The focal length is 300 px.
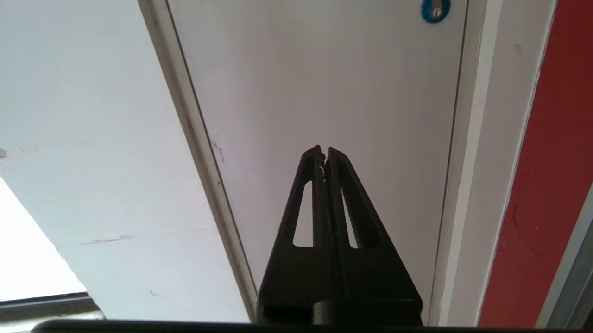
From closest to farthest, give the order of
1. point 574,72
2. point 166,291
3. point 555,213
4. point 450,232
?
point 574,72 → point 555,213 → point 450,232 → point 166,291

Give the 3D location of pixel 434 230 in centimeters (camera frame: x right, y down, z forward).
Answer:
(35.0, 15.6, 76.3)

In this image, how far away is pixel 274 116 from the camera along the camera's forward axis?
2.005 ft

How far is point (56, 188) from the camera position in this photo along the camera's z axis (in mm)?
656

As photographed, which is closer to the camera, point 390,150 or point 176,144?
point 176,144

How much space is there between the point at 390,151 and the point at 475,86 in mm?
198

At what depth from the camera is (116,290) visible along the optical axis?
0.818m

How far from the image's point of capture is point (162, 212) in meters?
0.689

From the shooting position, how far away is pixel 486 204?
68.6cm

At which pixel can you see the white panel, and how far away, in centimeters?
(333, 83), 58.0 centimeters

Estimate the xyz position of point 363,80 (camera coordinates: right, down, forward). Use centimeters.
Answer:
(12.9, -16.9, 57.7)

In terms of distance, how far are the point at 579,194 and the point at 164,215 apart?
790 millimetres

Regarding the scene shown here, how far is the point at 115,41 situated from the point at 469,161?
71.7cm

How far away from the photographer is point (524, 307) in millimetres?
663

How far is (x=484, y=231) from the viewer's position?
2.377ft

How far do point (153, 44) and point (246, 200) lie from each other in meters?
0.371

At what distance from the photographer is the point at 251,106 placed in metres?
0.599
